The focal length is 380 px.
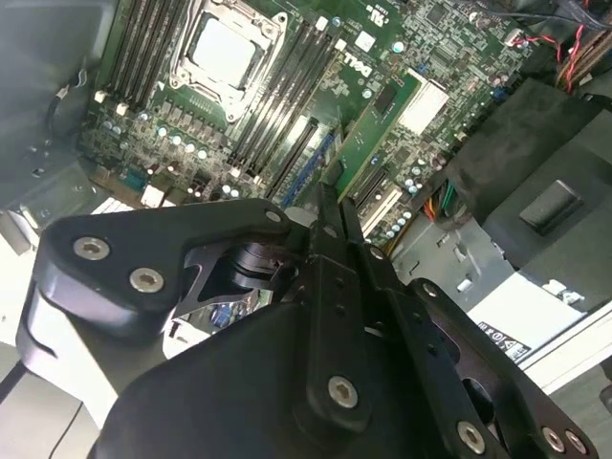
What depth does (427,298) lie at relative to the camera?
0.384ft

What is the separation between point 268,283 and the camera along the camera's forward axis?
0.116 meters

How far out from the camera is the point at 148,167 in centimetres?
37.9

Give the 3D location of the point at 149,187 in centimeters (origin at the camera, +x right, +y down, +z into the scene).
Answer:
(-14.7, -3.7, 35.9)

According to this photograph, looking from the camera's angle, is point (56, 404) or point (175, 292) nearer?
point (175, 292)

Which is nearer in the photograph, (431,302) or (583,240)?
(431,302)

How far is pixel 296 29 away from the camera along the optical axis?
0.307 m

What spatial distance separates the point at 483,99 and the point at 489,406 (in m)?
0.301

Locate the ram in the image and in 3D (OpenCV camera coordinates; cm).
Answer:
[378, 134], at (3.2, -4.0, 16.4)

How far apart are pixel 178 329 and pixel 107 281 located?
231 mm

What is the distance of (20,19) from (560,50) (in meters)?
0.357

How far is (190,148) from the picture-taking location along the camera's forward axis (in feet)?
1.181

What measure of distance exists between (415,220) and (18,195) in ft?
1.121

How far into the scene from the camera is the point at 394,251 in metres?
0.401

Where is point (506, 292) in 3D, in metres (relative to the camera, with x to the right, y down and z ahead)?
(0.136, 0.044, 0.253)

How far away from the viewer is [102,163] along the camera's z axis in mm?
362

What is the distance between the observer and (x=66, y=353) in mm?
74

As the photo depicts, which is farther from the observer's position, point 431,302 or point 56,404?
point 56,404
